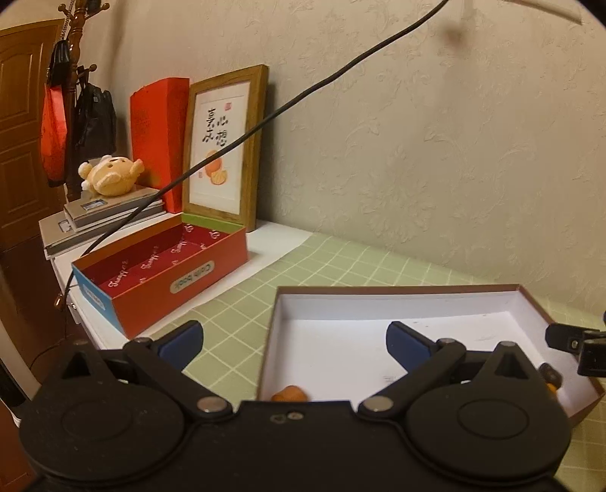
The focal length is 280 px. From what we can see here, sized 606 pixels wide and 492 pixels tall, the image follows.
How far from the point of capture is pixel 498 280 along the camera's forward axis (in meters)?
0.393

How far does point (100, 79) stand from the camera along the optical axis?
985 millimetres

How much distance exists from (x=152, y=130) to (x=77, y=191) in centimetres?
52.1

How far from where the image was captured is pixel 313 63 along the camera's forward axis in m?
0.440

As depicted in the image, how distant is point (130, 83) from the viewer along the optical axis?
81.6cm

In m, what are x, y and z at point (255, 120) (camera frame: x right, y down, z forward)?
(-0.078, -0.260, 0.491)

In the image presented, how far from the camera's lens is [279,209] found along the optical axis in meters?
0.615

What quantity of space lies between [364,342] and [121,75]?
1.323 metres

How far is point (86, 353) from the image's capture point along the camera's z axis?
7.1 centimetres

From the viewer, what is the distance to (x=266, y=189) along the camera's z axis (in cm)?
61.8

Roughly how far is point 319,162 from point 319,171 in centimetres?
1.6

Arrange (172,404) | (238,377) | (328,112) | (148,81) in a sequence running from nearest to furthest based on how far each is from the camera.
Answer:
(172,404) → (238,377) → (328,112) → (148,81)

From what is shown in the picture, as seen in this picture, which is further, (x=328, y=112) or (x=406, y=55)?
(x=328, y=112)

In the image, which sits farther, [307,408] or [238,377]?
[238,377]

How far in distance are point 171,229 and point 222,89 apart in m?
0.327

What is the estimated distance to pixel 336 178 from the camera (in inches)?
20.13

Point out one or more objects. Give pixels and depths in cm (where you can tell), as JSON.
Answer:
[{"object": "plush toy", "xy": [110, 176], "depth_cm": 59.9}, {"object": "dark fruit", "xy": [550, 373]}, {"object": "open red box", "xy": [163, 273]}, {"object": "small orange fruit", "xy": [290, 394], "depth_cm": 21.3}, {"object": "black cable", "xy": [303, 95]}]

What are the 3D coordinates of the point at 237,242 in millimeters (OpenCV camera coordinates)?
(-90, -21, 419)
